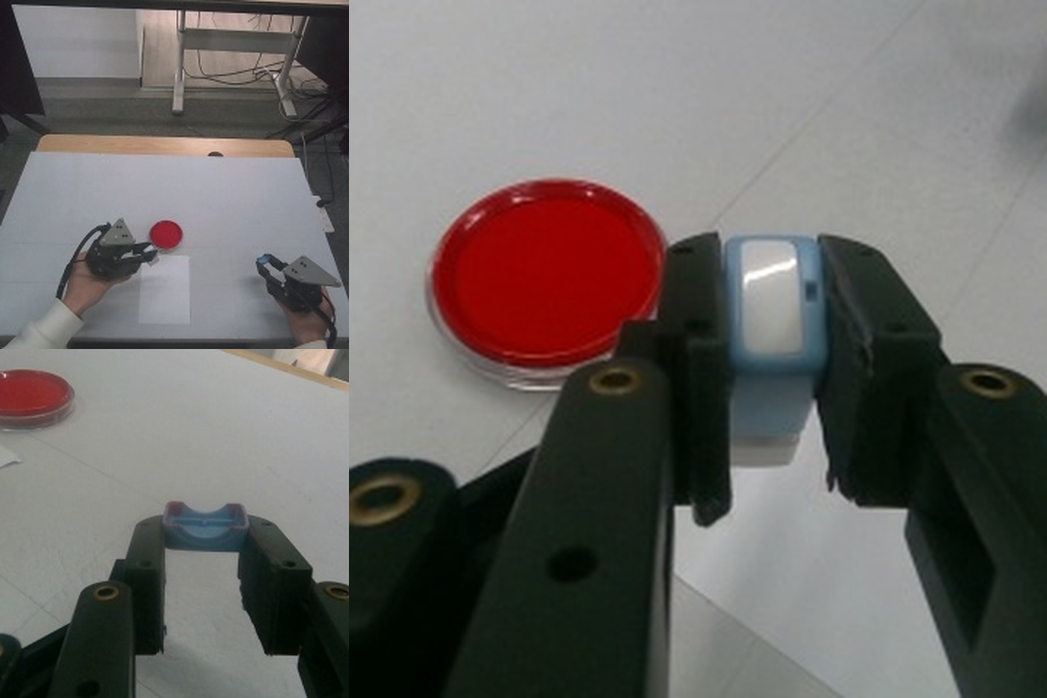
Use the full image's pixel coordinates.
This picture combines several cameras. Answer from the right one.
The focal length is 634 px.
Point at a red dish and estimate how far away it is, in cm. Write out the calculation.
Location: (545, 274)
Endpoints: (457, 346), (633, 203)
Span in the image = sqrt((633 - 457)^2 + (346 - 203)^2) = 227 px
Physical span ≈ 7.6 cm
Distance = focal length * physical span / span in the image = 634 * 7.6 / 227 = 21.2 cm
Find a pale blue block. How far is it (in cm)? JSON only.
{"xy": [772, 312], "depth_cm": 10.2}
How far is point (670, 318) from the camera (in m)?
0.090
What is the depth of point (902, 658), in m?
0.168
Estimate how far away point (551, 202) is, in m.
0.222
